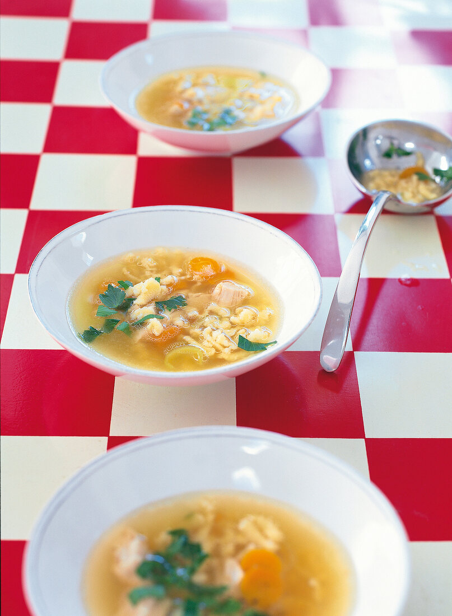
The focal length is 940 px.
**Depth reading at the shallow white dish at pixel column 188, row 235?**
About 0.738 metres

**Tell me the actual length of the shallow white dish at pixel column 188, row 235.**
About 0.217 metres

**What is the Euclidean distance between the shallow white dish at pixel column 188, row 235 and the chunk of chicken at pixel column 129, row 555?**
About 0.277 metres

